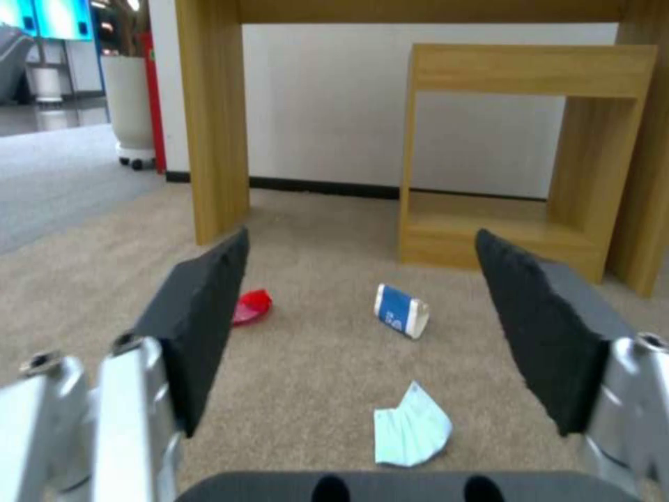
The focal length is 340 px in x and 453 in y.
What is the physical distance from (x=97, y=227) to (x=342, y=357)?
1094 mm

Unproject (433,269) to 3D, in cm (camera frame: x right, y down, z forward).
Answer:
(29.4, 4.6, 102.6)

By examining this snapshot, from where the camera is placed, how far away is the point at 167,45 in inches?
64.01

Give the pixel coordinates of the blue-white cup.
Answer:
(401, 312)

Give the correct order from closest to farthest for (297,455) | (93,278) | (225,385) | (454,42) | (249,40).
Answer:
1. (297,455)
2. (225,385)
3. (93,278)
4. (454,42)
5. (249,40)

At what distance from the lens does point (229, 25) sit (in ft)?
3.983

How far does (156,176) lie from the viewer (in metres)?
1.899

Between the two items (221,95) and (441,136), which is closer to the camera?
(221,95)

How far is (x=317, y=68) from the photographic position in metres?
1.566

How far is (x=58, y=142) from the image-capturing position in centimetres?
275.4

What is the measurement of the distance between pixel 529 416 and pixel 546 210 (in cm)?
82.1

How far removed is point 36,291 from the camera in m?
0.881

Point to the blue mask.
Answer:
(412, 430)

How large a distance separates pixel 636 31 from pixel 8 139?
403.0 cm

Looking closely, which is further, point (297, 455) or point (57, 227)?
point (57, 227)

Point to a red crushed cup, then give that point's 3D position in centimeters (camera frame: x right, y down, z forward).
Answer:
(251,306), at (-20.0, 10.0, 78.4)

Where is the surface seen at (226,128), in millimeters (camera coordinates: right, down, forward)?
(-409, -337, 1247)

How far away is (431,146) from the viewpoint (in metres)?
1.539

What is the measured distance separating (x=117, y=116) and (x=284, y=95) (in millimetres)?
1105

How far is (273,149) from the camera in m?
1.686
